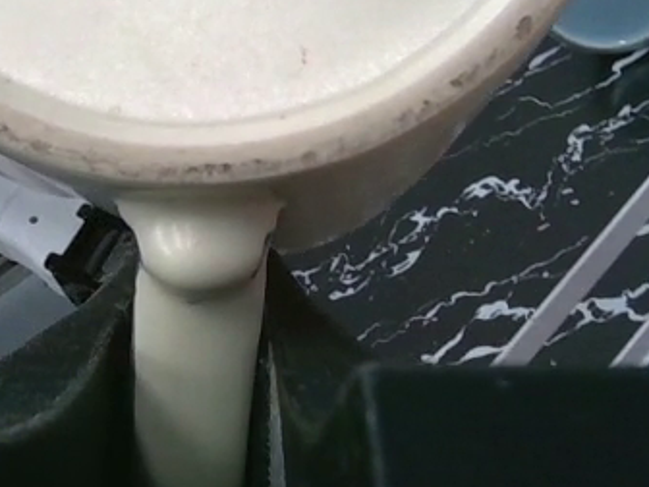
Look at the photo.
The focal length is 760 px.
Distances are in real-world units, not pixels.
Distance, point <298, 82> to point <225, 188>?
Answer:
roughly 0.6 inches
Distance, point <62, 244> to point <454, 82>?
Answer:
roughly 19.8 inches
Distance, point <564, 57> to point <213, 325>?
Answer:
roughly 21.2 inches
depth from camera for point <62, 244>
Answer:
roughly 21.4 inches
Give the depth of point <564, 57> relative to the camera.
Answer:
roughly 22.7 inches
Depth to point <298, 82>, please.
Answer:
roughly 3.4 inches
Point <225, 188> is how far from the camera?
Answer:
roughly 3.4 inches
